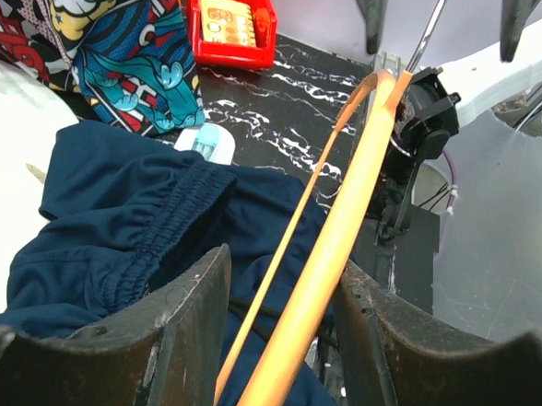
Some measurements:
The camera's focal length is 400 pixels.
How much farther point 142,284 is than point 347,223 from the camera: 15.7 centimeters.
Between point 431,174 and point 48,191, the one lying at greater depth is point 431,174.
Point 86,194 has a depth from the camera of 35.3 centimeters.
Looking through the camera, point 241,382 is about 33.4 centimeters away.
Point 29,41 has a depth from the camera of 45.7 centimeters.
